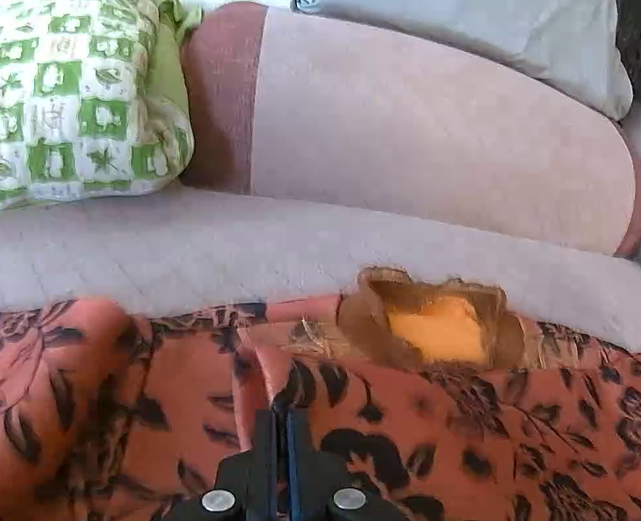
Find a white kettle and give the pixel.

no white kettle visible

Depth estimate for the pink bolster at pixel <408, 127>, please.

47.0 centimeters

